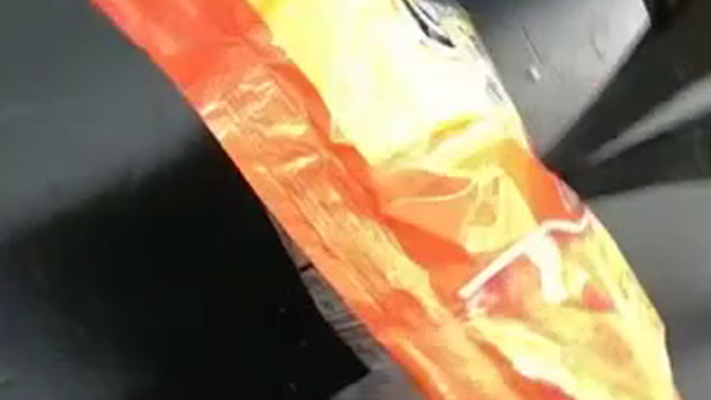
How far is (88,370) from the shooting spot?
0.143 metres

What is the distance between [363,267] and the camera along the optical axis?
106mm

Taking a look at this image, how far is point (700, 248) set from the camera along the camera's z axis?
0.293 m

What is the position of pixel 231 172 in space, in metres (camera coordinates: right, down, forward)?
(-0.026, -0.005, 0.175)

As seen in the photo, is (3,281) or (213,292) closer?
(3,281)

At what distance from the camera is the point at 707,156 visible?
0.199 m

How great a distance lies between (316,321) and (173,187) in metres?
0.042

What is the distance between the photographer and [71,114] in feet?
0.518

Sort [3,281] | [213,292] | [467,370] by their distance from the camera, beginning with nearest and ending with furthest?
[467,370], [3,281], [213,292]

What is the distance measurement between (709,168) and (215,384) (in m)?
0.141

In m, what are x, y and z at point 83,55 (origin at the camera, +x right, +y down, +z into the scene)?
(-0.051, -0.027, 0.164)

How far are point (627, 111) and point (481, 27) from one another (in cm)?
6.3

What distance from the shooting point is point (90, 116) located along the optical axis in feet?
0.525

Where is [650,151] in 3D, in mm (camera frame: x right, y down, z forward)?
(82, -14, 204)

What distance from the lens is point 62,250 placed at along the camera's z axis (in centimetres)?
14.8

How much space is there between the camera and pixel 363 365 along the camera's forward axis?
178 millimetres

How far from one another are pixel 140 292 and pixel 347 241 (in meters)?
0.063

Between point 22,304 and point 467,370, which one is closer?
point 467,370

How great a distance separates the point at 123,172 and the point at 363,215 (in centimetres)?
7.1

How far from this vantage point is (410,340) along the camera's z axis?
0.106 m

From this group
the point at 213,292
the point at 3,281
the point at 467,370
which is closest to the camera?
the point at 467,370

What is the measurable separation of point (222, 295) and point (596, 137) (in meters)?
0.110

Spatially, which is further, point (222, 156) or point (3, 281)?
point (222, 156)
